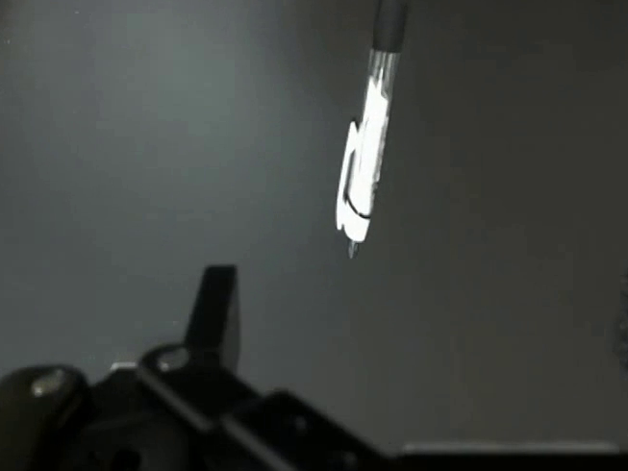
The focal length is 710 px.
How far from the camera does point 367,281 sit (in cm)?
31.2

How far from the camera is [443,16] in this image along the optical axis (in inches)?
10.18

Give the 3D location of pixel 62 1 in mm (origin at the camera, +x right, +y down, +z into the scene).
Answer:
(-92, -86, 254)

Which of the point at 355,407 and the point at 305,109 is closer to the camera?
the point at 305,109

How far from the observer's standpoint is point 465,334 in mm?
326

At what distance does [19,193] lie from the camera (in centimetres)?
29.0

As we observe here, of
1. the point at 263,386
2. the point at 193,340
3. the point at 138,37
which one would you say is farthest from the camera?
the point at 263,386

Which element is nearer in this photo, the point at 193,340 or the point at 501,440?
the point at 193,340

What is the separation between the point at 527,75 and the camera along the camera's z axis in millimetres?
269

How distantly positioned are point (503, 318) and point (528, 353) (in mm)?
24

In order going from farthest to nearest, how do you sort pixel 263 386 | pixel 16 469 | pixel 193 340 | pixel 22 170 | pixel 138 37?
1. pixel 263 386
2. pixel 22 170
3. pixel 138 37
4. pixel 193 340
5. pixel 16 469

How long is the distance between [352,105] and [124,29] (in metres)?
0.091

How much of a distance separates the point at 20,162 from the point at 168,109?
6.6 centimetres

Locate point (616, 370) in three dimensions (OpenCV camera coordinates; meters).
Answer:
(0.142, 0.063, 0.337)

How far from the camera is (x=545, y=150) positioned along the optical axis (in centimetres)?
28.4

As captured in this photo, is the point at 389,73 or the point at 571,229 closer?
the point at 389,73

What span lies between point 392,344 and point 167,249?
11.2 cm

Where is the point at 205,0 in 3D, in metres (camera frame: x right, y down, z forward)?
(-0.040, -0.086, 0.255)

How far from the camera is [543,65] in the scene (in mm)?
268

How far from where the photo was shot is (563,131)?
11.03 inches

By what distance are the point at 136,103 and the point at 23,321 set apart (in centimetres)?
12.2

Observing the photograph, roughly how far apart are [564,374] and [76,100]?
25.0 centimetres

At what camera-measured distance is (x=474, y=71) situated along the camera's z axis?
26.8 centimetres
